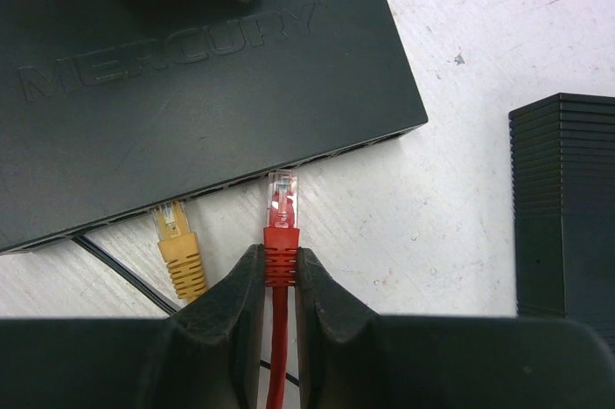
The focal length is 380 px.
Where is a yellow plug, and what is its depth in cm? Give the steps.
Pixel: (178, 239)
Endpoints: (163, 259), (198, 245)
Apparent size = sqrt((198 - 163)^2 + (259 - 245)^2) = 38 px
True size ≈ 1.3 cm
Distance from the camera = focal length * true size / apparent size = 380 * 1.3 / 38 = 13.0 cm
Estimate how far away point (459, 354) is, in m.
0.032
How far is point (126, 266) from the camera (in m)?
0.148
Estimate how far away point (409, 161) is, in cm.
16.9
